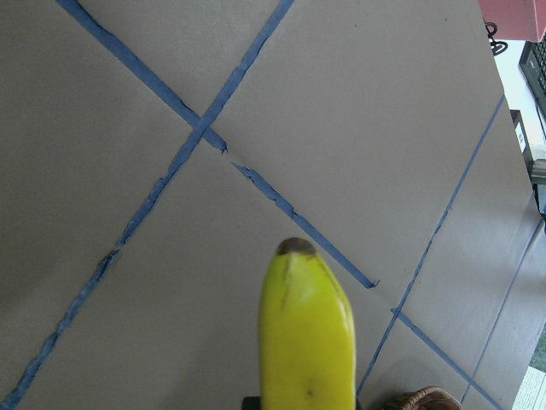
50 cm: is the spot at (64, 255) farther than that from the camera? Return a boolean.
false
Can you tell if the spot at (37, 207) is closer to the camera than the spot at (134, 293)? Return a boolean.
true
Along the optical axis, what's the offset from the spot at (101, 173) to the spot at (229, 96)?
4.3 cm
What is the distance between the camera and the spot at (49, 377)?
25.4 cm
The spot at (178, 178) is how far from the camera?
28.3 cm
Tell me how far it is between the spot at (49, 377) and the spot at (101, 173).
13.5 cm
